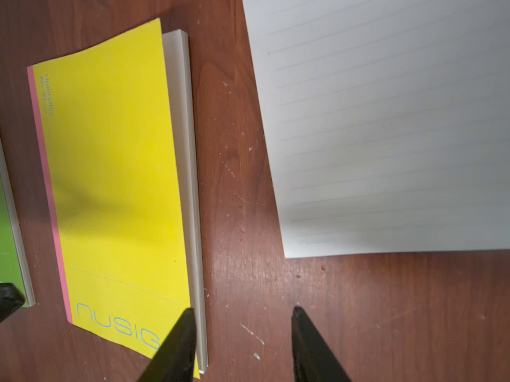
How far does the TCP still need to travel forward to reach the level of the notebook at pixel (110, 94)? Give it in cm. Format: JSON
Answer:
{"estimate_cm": 10.5}
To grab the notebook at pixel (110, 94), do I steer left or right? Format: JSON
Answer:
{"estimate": "left"}
